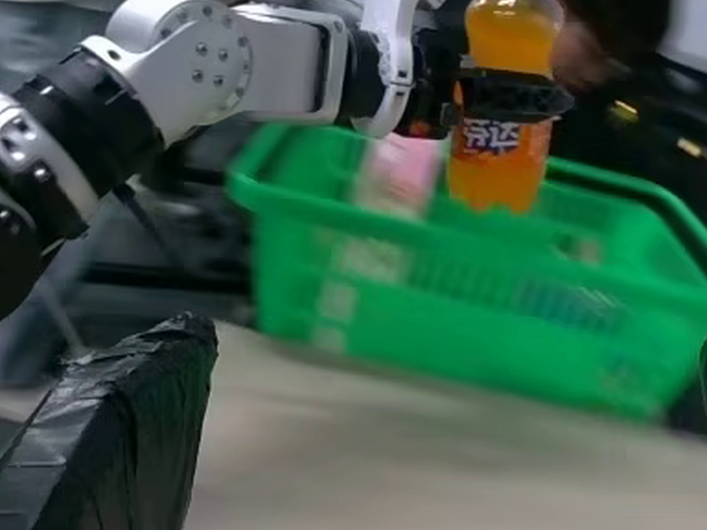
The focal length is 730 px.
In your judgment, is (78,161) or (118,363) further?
(78,161)

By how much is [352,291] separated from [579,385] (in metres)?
0.200

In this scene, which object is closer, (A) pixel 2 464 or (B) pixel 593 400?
(A) pixel 2 464

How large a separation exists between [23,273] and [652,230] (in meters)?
0.620

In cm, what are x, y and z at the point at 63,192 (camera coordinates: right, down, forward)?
(-12.6, -3.1, 32.2)

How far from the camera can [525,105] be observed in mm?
439

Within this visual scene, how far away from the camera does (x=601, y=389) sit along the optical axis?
58.1 centimetres

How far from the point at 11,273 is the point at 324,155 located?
1.559 feet

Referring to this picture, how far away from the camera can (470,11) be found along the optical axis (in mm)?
436

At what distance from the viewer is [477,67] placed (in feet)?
1.455

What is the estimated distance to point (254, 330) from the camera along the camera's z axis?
588mm

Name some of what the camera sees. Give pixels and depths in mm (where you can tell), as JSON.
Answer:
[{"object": "small orange soda bottle", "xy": [498, 175], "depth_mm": 467}, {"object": "pale pink carton", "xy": [394, 175]}, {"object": "green basket", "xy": [538, 289]}]

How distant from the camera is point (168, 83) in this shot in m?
0.345

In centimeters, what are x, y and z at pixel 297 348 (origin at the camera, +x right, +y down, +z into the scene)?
(-4.4, 6.6, 57.4)

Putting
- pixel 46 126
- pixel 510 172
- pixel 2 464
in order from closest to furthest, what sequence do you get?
pixel 2 464 → pixel 46 126 → pixel 510 172

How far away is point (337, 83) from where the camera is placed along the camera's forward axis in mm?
416

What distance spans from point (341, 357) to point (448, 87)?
23.1 centimetres

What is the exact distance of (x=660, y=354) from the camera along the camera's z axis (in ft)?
1.832
